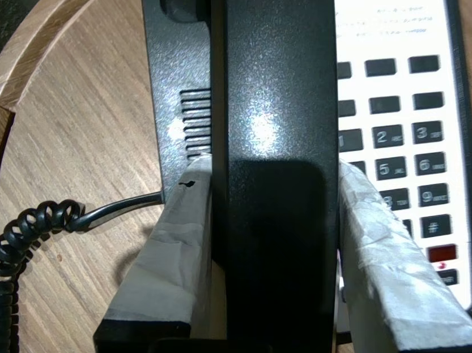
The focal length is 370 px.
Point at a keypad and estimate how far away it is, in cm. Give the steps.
Location: (387, 134)
Edges: (373, 138), (402, 134)
Apparent size = sqrt((402 - 373)^2 + (138 - 134)^2) = 29 px
Physical size ≈ 1.5 cm
Depth = focal length * physical size / apparent size = 370 * 1.5 / 29 = 19.1 cm
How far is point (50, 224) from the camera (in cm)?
19.2
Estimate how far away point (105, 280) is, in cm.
20.8
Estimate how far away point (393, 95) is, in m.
0.179
